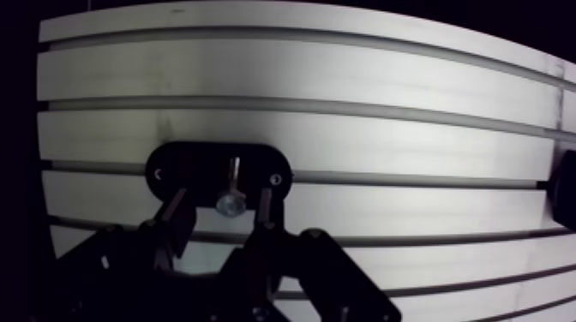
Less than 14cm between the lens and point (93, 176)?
No

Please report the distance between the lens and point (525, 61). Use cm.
21.6cm

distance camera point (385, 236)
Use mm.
250mm

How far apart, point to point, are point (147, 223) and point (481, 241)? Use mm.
270mm

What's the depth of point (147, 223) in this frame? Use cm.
13.0cm

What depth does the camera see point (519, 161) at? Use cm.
23.5cm

